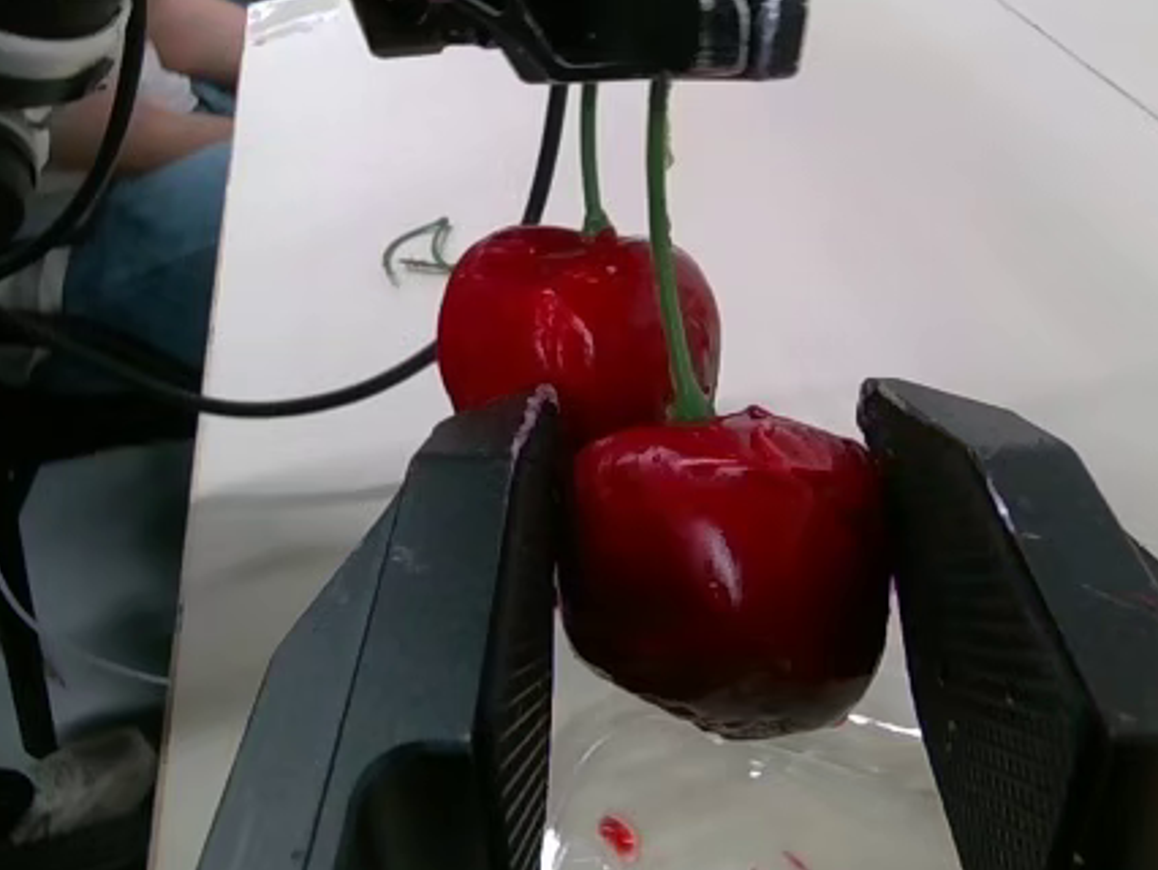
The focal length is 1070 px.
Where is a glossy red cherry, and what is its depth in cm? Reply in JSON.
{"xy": [721, 575], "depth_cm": 8.1}
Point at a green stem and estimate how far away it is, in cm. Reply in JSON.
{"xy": [691, 403], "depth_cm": 10.1}
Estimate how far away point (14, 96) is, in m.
0.258
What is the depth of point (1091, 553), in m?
0.066
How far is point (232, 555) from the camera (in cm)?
31.2
